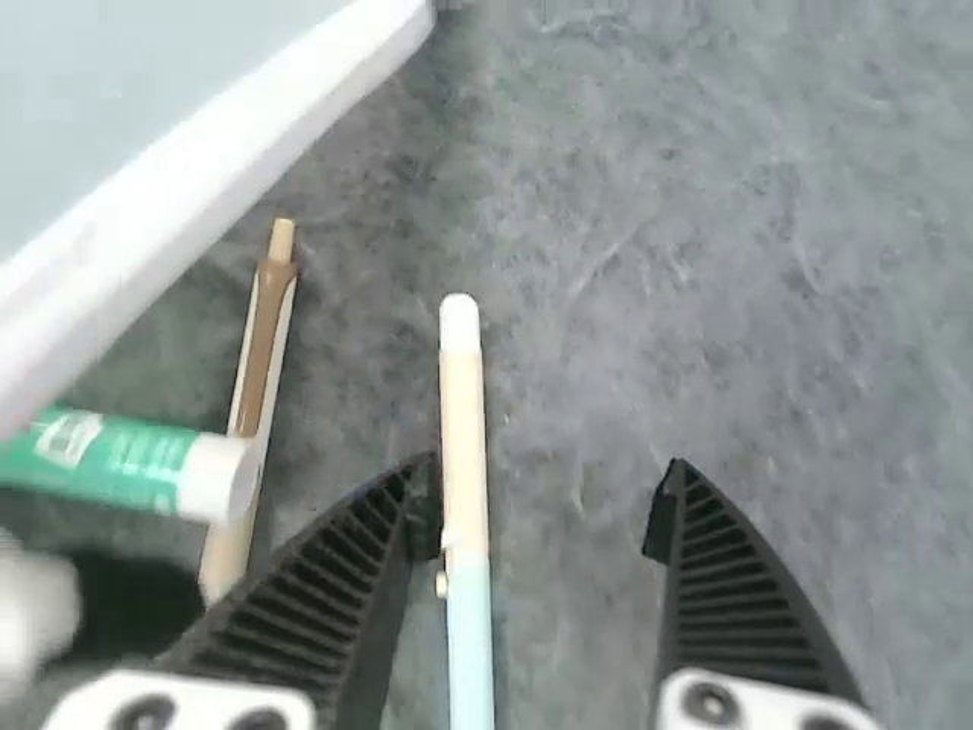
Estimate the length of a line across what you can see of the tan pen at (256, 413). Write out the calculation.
Actual size ~ 1.0 cm
Opposite edges: (231, 409), (271, 416)
Apparent size = sqrt((271 - 231)**2 + (416 - 409)**2) = 41 px
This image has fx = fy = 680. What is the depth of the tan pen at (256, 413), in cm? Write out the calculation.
Distance from the camera = focal length * actual size / apparent size = 680 * 1.0 / 41 = 16.6 cm
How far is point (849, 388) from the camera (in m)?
0.230
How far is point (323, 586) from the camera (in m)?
0.099
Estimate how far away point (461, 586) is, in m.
0.184
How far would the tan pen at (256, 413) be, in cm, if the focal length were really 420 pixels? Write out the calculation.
Distance from the camera = focal length * actual size / apparent size = 420 * 1.0 / 41 = 10.2 cm
